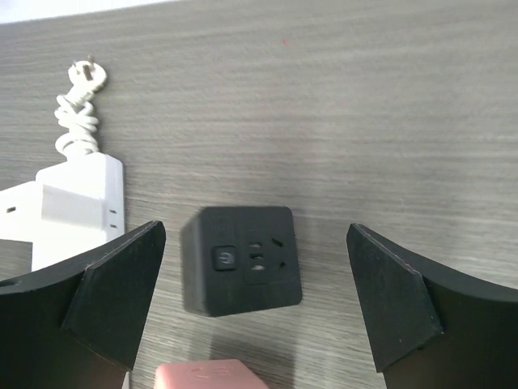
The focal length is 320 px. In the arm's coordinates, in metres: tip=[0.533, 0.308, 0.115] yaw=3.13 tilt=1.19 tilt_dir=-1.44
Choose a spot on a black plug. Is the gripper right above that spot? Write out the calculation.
Black plug: pixel (239, 261)
Spot straight below the gripper: (277, 243)
Offset right in the image ≈ -0.017 m
Offset up in the image ≈ -0.011 m
Image right, in the arm's axes = (cos(yaw), sin(yaw)) = (cos(3.13), sin(3.13)) = (-1.000, 0.012)
Image up, in the arm's axes = (-sin(yaw), cos(yaw)) = (-0.012, -1.000)
Move = offset right · image right + offset up · image up = -0.017 · (-1.000, 0.012) + (-0.011) · (-0.012, -1.000) = (0.017, 0.011) m
New position = tip + move = (0.533, 0.308) + (0.017, 0.011) = (0.550, 0.319) m
Length of the move = √(0.017² + 0.011²) = 0.02025 m
Lined up (within 0.02 m)? 0.02025 ≥ 0.02, so no
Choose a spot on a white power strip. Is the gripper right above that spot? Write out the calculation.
White power strip: pixel (67, 211)
Spot straight below the gripper: (277, 243)
Offset right in the image ≈ -0.154 m
Offset up in the image ≈ 0.028 m
Image right, in the arm's axes = (cos(yaw), sin(yaw)) = (cos(3.13), sin(3.13)) = (-1.000, 0.012)
Image up, in the arm's axes = (-sin(yaw), cos(yaw)) = (-0.012, -1.000)
Move = offset right · image right + offset up · image up = -0.154 · (-1.000, 0.012) + 0.028 · (-0.012, -1.000) = (0.154, -0.030) m
New position = tip + move = (0.533, 0.308) + (0.154, -0.030) = (0.687, 0.278) m
Length of the move = √(0.154² + (-0.030)²) = 0.157 m
Lined up (within 0.02 m)? 0.157 ≥ 0.02, so no
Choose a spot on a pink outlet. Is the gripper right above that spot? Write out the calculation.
Pink outlet: pixel (227, 373)
Spot straight below the gripper: (277, 243)
Offset right in the image ≈ -0.040 m
Offset up in the image ≈ -0.076 m
Image right, in the arm's axes = (cos(yaw), sin(yaw)) = (cos(3.13), sin(3.13)) = (-1.000, 0.012)
Image up, in the arm's axes = (-sin(yaw), cos(yaw)) = (-0.012, -1.000)
Move = offset right · image right + offset up · image up = -0.040 · (-1.000, 0.012) + (-0.076) · (-0.012, -1.000) = (0.041, 0.076) m
New position = tip + move = (0.533, 0.308) + (0.041, 0.076) = (0.574, 0.384) m
Length of the move = √(0.041² + 0.076²) = 0.086 m
Lined up (within 0.02 m)? 0.086 ≥ 0.02, so no
